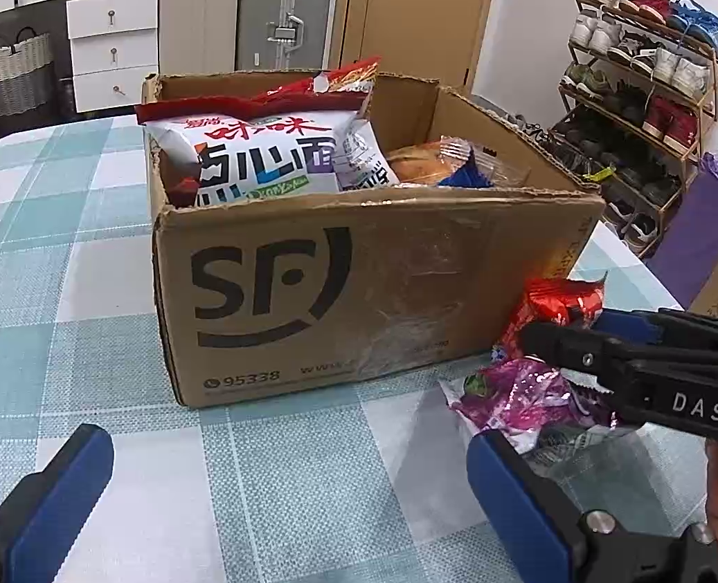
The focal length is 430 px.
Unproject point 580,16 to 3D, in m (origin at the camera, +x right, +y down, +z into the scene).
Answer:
(1.410, -1.642, 1.945)

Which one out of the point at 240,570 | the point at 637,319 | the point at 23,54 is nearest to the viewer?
the point at 240,570

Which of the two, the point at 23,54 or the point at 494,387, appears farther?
the point at 23,54

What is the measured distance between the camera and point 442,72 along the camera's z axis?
3216 mm

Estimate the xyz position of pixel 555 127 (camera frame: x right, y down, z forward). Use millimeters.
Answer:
(1303, -1053, 2437)

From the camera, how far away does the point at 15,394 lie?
190mm

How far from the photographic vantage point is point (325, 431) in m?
0.211

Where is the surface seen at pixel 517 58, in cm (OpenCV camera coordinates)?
(133.3, -185.1, 291.9)

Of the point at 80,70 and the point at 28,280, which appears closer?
the point at 28,280

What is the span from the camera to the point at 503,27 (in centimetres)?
295.2

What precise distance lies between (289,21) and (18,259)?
1.892 m

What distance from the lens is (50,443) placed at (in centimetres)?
17.5

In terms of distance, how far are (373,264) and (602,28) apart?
2.624 meters

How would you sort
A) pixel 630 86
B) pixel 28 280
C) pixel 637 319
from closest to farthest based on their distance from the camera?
1. pixel 637 319
2. pixel 28 280
3. pixel 630 86

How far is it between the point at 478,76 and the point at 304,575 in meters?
3.991

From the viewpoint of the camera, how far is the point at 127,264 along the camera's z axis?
11.56 inches

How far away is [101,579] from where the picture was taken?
0.435 ft

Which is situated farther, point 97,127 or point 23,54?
point 23,54

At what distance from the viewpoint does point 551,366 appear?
17.8cm

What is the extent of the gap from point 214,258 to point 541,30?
3.481 m

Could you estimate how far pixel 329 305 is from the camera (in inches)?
6.85

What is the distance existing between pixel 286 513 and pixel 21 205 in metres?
0.394

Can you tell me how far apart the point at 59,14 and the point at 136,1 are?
486mm
